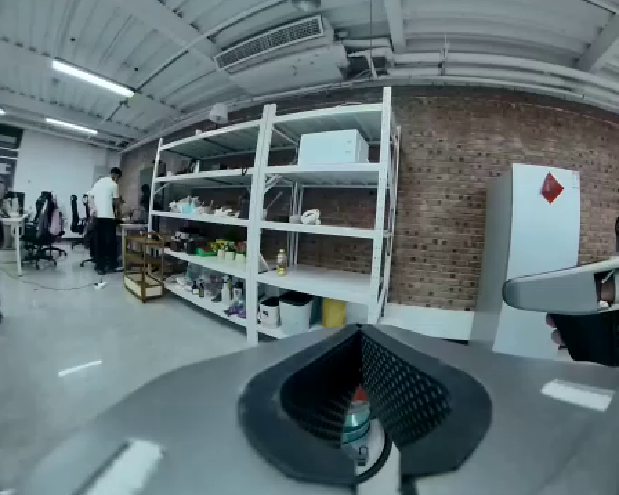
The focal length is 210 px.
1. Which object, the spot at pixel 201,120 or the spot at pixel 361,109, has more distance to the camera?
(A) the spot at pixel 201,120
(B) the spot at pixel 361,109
(A)
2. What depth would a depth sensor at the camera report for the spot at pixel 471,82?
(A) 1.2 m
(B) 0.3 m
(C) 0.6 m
(A)
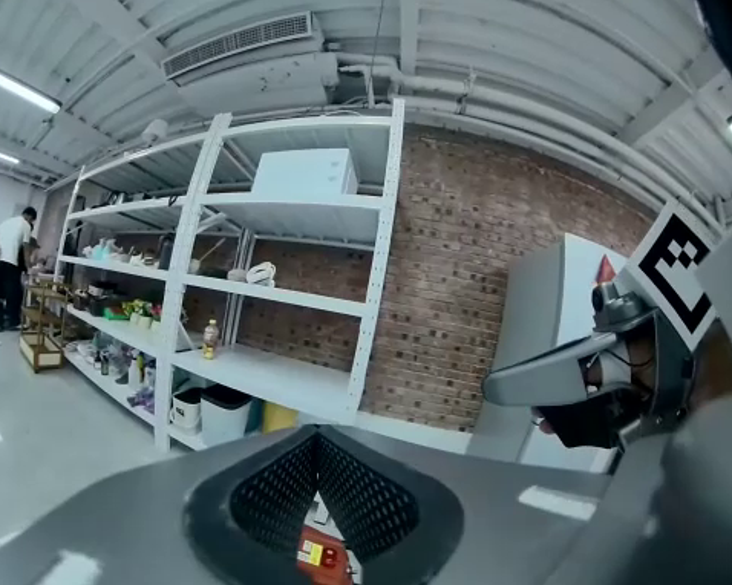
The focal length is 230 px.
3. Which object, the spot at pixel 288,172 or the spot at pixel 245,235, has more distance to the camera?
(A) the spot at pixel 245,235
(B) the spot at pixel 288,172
(A)
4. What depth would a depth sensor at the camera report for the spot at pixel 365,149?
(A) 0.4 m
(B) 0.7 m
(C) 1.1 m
(C)
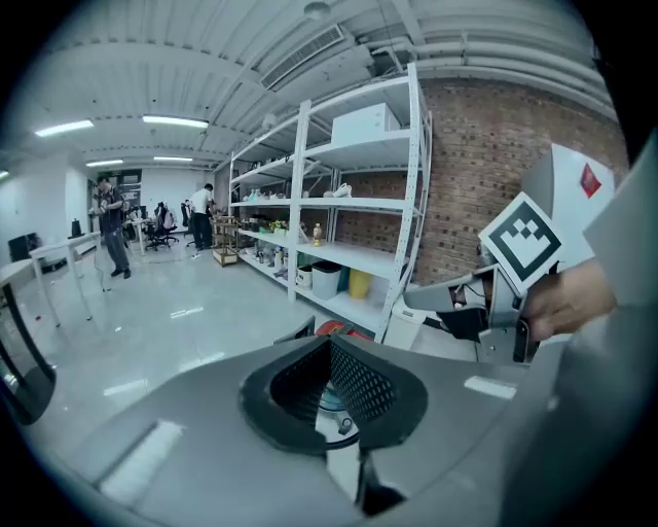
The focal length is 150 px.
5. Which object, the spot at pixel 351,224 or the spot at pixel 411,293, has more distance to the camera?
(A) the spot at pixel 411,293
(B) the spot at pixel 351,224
(B)
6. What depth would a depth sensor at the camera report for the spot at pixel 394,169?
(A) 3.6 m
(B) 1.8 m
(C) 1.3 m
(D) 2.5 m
(C)
